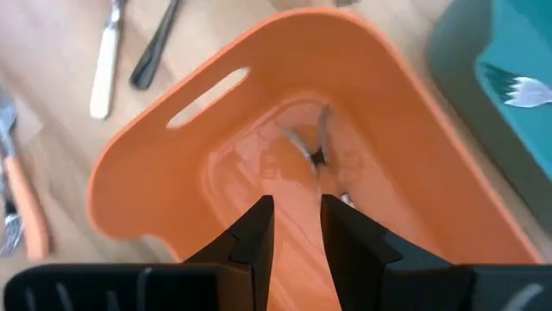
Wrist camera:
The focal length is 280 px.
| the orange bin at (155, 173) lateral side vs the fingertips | Left. |
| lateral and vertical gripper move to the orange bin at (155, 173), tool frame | 3.8 inches to the left, 1.0 inches down. |
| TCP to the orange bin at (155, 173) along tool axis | 3.4 inches. |
